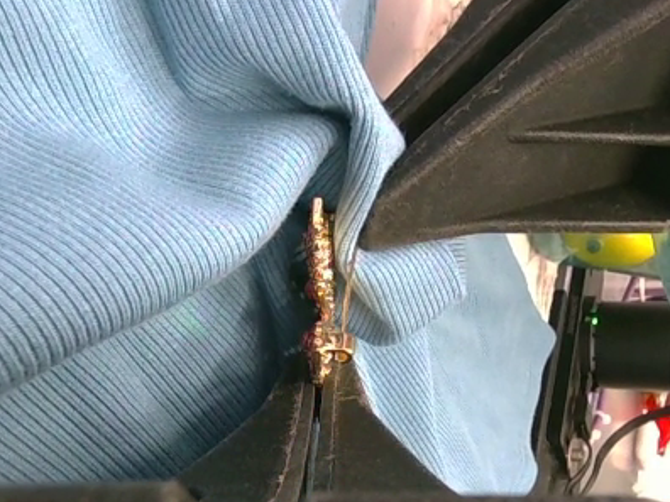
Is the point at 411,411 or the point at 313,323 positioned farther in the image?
the point at 411,411

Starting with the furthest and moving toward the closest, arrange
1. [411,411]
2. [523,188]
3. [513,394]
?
1. [513,394]
2. [411,411]
3. [523,188]

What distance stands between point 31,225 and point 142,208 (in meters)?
0.015

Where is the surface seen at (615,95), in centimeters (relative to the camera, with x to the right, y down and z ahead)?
(5.5, -3.1, 13.0)

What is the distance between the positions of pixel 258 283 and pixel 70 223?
51mm

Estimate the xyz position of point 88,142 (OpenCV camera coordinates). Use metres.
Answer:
(-0.036, -0.016, 0.098)

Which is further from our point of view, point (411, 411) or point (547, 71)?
point (411, 411)

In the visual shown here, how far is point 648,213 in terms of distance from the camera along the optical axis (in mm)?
151

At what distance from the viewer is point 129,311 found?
0.286 feet

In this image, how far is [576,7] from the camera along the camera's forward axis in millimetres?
121

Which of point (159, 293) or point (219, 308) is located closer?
point (159, 293)

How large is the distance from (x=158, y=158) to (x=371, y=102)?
0.119 ft

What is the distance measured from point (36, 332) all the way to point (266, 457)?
3.3cm

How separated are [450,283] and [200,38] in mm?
72

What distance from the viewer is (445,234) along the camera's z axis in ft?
0.448

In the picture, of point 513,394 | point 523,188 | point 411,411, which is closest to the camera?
point 523,188

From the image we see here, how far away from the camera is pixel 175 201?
0.096 meters

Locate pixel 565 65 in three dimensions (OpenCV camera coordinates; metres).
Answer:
(0.041, -0.033, 0.118)

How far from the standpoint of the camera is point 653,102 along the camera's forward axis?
13.7cm

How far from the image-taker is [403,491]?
7.5 centimetres

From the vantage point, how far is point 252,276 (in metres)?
0.132

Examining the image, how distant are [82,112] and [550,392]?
36.4cm

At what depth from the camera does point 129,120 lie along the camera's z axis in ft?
0.346
